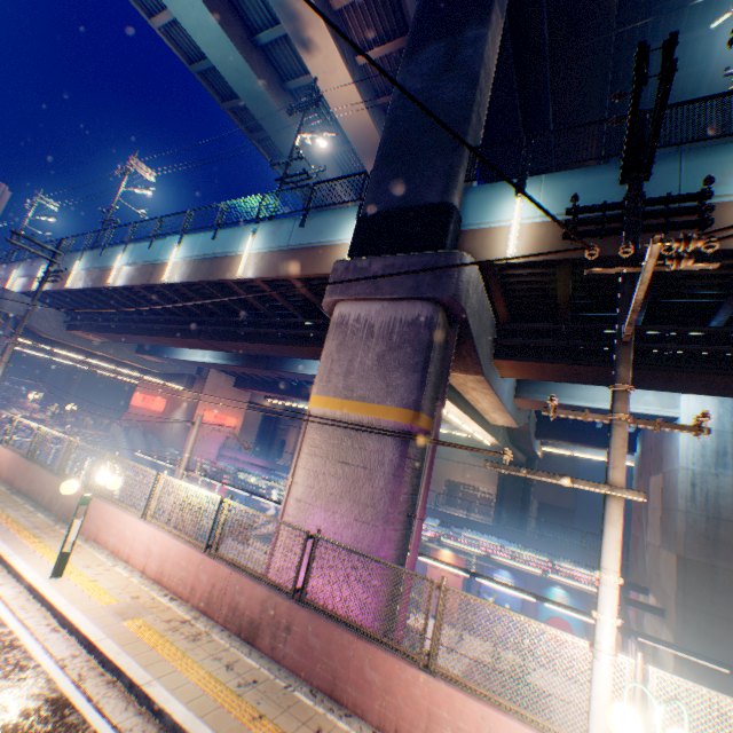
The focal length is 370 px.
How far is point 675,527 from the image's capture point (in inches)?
509

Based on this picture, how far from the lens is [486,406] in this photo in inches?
618

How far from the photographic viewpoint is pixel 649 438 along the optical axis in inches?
743

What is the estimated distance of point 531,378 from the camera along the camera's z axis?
43.6ft

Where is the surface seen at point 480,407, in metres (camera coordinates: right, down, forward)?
(5.04, 1.80, 16.22)

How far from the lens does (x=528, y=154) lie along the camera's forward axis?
389 inches

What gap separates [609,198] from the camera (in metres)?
8.61

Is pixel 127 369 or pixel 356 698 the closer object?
pixel 356 698

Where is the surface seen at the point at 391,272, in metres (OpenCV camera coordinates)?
(0.67, -2.56, 9.95)

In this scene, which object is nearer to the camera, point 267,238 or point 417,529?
point 417,529

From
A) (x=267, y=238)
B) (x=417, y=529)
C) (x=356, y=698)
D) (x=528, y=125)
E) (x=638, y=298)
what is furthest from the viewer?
(x=528, y=125)

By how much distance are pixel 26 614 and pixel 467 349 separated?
11.0m

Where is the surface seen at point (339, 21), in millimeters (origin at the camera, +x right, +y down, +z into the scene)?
(-1368, -17548, 18625)

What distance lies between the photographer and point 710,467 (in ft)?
42.4

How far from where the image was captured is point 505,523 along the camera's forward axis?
111 feet

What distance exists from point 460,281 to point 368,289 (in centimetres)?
252

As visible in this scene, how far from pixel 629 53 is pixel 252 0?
19033mm

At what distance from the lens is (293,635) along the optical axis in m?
6.50

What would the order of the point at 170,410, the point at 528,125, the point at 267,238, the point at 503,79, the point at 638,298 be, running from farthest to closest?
the point at 170,410 > the point at 528,125 > the point at 503,79 > the point at 267,238 > the point at 638,298

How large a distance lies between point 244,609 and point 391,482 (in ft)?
12.4

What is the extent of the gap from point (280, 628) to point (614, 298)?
36.8ft

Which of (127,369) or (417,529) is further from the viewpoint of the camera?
(127,369)

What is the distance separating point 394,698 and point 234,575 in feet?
12.3
